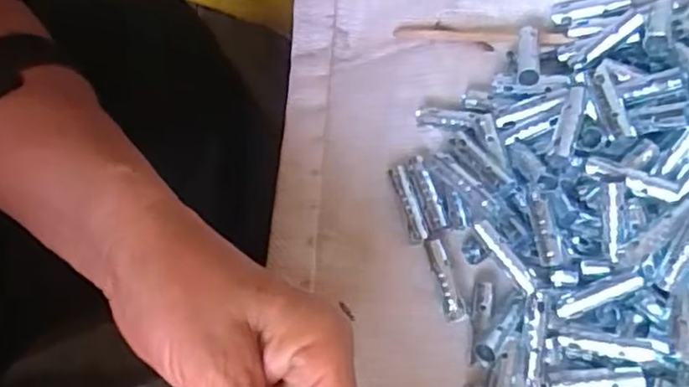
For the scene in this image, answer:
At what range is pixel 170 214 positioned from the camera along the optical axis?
9.59 inches

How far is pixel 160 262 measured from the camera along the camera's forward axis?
0.230 meters

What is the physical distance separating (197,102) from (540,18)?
0.231 meters

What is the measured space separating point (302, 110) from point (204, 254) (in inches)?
5.20

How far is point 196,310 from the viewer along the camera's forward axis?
22.3 centimetres

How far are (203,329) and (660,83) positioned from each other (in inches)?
8.72

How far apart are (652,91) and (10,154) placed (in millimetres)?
277

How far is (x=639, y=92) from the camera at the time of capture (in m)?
0.298

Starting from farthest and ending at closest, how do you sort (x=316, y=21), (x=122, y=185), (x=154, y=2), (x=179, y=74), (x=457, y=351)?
(x=179, y=74) > (x=154, y=2) > (x=316, y=21) > (x=457, y=351) > (x=122, y=185)

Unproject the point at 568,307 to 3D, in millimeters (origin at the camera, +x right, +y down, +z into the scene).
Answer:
(102, 52, 299)

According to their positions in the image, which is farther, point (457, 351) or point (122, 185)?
point (457, 351)

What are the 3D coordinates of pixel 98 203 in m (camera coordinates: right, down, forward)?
(-0.092, 0.004, 0.248)

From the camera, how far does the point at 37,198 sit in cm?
26.9

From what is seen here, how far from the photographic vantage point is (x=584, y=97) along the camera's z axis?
30.5 cm

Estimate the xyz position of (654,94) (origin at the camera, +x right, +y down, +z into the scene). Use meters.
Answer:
(0.138, -0.044, 0.295)

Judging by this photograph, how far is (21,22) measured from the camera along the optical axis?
0.995 ft

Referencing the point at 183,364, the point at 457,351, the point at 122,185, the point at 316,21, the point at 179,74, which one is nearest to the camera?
the point at 183,364

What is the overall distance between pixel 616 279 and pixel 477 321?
64 millimetres

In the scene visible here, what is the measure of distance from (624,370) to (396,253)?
0.366 ft

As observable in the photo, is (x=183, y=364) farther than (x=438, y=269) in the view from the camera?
No

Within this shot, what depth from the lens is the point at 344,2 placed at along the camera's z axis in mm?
355

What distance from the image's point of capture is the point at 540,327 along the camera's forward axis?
0.992ft

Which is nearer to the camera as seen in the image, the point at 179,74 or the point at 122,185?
the point at 122,185
